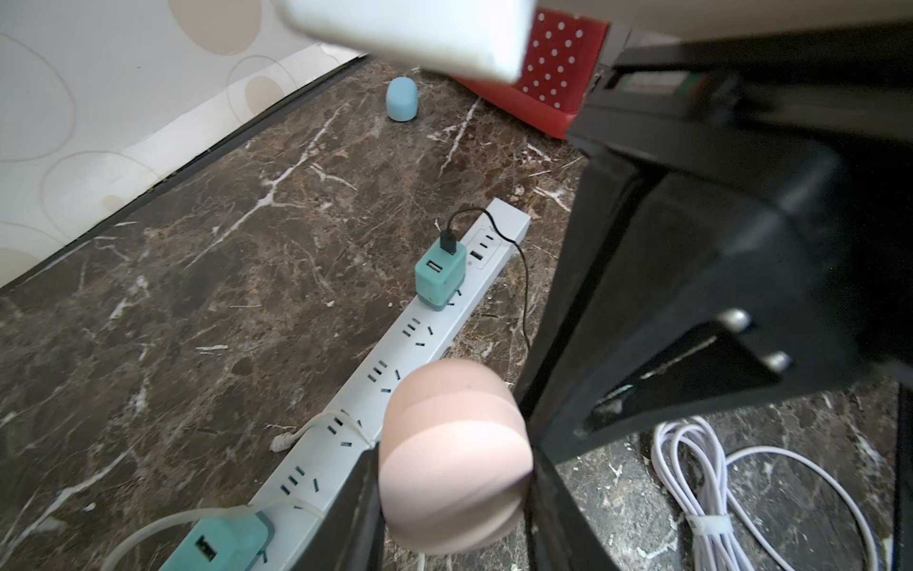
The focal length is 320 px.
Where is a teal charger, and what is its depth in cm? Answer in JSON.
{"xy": [442, 266], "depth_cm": 23.9}
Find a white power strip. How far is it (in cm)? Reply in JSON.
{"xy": [309, 477], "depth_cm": 21.4}
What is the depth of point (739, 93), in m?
0.062
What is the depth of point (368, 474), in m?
0.081
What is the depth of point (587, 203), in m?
0.083
